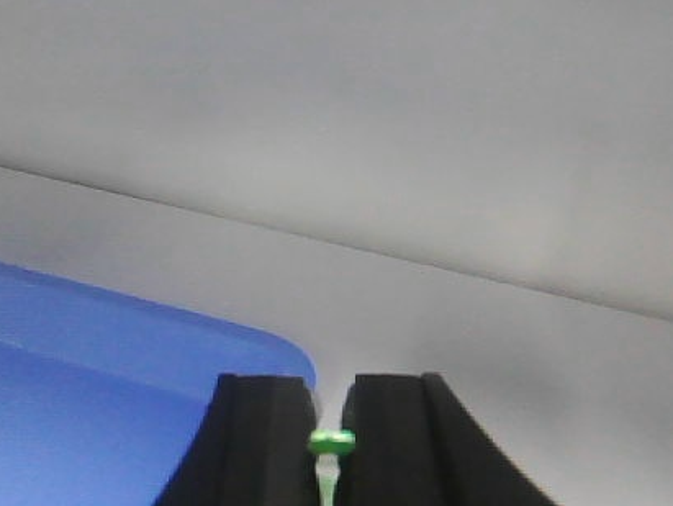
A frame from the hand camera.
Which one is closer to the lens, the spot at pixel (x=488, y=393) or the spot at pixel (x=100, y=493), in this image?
The spot at pixel (x=100, y=493)

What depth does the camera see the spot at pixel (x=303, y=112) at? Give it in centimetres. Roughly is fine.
53 centimeters

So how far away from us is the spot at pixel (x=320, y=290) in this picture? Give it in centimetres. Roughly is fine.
48 centimeters

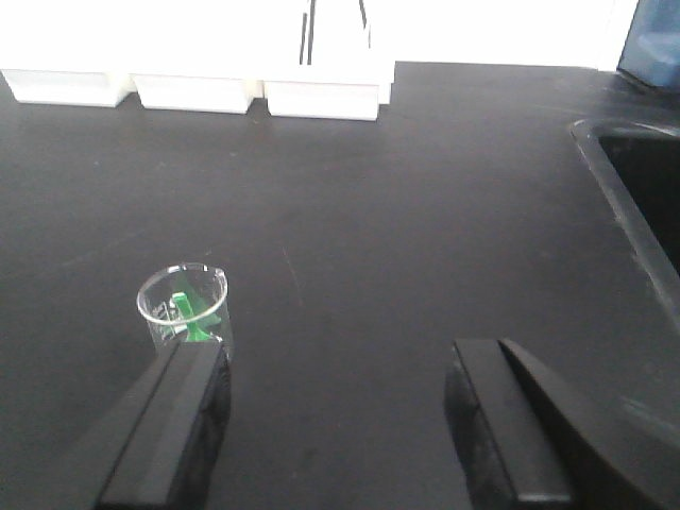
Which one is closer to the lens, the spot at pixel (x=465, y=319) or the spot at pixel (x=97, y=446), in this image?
The spot at pixel (x=97, y=446)

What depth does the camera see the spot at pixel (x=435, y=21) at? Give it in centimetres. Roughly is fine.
75 centimeters

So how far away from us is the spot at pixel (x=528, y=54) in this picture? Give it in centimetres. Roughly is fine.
76 centimeters

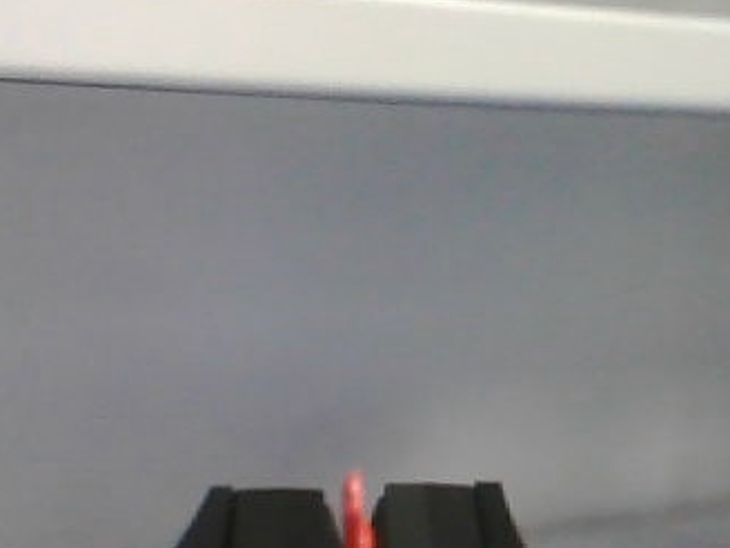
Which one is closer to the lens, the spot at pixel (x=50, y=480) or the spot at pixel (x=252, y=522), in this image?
The spot at pixel (x=252, y=522)

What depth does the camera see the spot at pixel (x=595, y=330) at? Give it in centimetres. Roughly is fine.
68 centimeters

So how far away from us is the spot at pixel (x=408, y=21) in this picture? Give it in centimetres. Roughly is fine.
20 centimeters

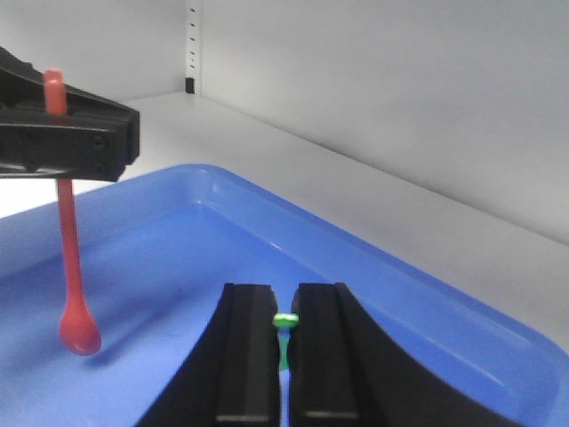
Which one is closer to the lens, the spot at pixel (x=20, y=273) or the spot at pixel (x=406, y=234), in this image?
The spot at pixel (x=20, y=273)

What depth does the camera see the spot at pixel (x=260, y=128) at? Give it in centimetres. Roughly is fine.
57 centimeters

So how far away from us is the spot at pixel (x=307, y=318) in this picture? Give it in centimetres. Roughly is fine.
11 centimeters

